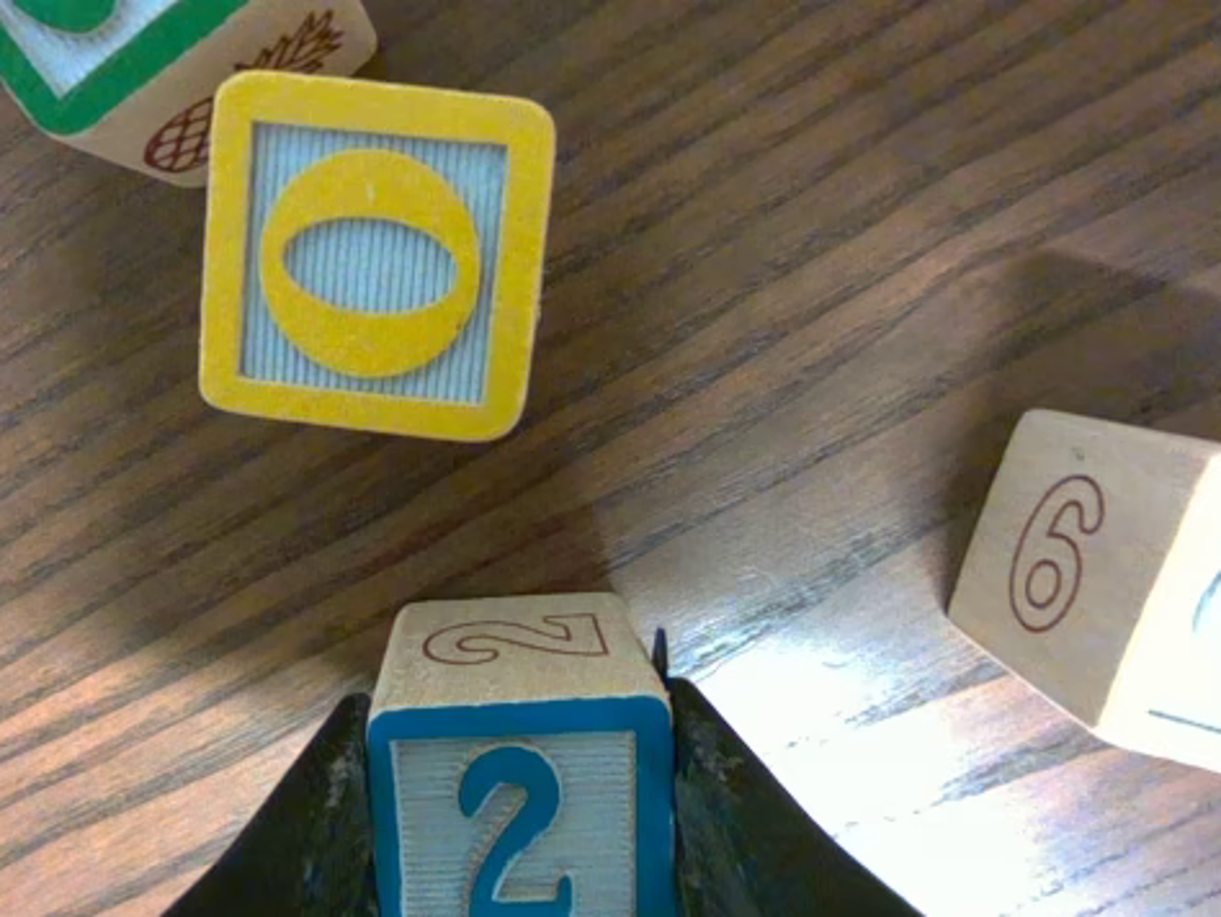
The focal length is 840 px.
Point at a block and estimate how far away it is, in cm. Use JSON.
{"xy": [519, 722], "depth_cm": 7.9}
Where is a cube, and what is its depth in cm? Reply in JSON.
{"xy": [382, 179], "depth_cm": 7.2}
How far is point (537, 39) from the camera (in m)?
0.099
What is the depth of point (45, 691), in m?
0.114
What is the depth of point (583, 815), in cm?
8.0
